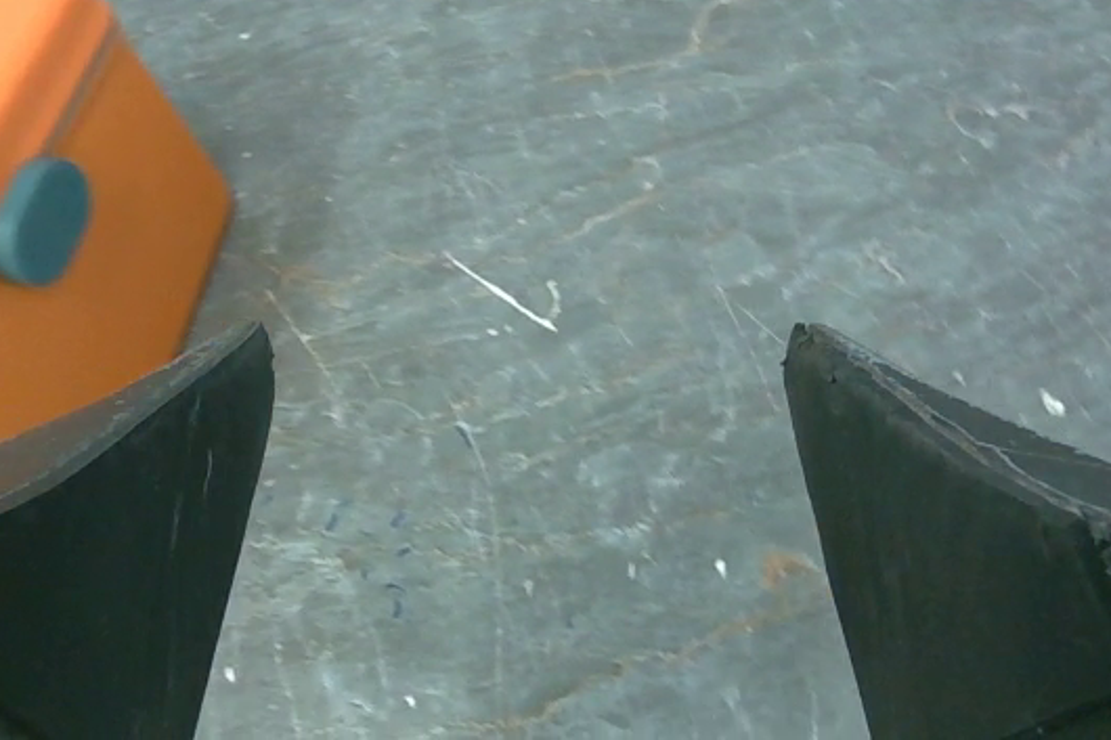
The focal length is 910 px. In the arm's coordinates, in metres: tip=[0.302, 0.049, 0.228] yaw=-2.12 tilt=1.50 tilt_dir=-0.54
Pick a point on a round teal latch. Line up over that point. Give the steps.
Round teal latch: pixel (42, 210)
Going straight down, the gripper lands at: (633, 631)
Offset right in the image: about -0.191 m
Offset up in the image: about 0.119 m
Image right, in the arm's axes = (cos(yaw), sin(yaw)) = (cos(-2.12), sin(-2.12)) = (-0.522, -0.853)
Image up, in the arm's axes = (-sin(yaw), cos(yaw)) = (0.853, -0.522)
Move = offset right * image right + offset up * image up = -0.191 * (-0.522, -0.853) + 0.119 * (0.853, -0.522) = (0.201, 0.101) m
New position = tip + move = (0.302, 0.049) + (0.201, 0.101) = (0.503, 0.150) m
Length of the move = sqrt(0.201^2 + 0.101^2) = 0.225 m
Lined up already (within 0.02 m)? 0.225 >= 0.02, so no
